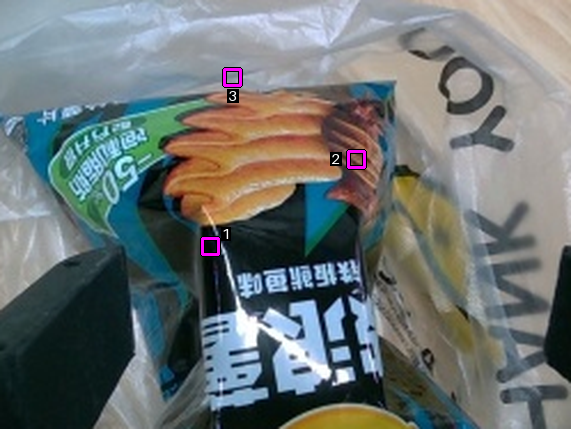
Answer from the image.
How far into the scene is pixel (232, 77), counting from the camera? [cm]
roughly 18.8 centimetres

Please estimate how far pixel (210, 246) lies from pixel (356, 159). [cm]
roughly 6.2 centimetres

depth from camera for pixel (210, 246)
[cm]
roughly 13.3 centimetres

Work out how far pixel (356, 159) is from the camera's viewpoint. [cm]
roughly 16.7 centimetres

